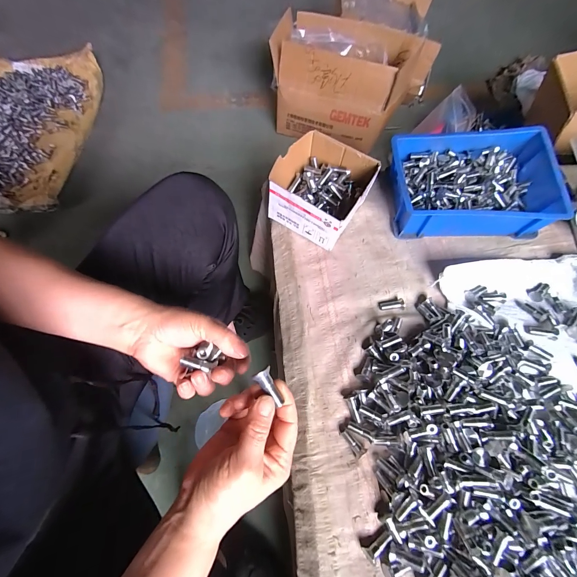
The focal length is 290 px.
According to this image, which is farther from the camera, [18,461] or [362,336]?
[362,336]

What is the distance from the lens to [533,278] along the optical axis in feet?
1.622

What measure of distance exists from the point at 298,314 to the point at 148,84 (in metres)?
1.502

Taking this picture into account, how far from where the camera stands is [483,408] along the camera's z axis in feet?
1.234

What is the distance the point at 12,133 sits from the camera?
100.6 cm

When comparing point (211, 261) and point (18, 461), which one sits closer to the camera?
point (18, 461)

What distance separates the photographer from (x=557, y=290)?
1.597 feet

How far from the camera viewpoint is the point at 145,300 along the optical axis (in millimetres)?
288

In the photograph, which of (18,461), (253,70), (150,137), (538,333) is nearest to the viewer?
(18,461)

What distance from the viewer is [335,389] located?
399 mm

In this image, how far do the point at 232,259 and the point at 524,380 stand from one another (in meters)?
0.457

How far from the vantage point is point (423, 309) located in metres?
0.456

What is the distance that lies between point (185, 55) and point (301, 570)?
1.710m

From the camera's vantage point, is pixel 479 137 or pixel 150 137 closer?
pixel 479 137

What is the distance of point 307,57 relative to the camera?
85.5 centimetres

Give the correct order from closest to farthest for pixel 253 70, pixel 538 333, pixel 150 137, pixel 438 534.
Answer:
pixel 438 534, pixel 538 333, pixel 150 137, pixel 253 70

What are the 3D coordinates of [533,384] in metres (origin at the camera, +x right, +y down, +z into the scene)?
(0.343, 0.136, 0.408)

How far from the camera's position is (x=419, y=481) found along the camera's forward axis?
0.348m

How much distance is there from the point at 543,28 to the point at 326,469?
2195mm

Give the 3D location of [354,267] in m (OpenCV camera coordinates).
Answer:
(0.109, -0.033, 0.486)

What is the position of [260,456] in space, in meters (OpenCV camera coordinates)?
(-0.022, 0.131, 0.226)

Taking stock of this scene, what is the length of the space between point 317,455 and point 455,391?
0.654 feet

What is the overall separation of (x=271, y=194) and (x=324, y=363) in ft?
0.879
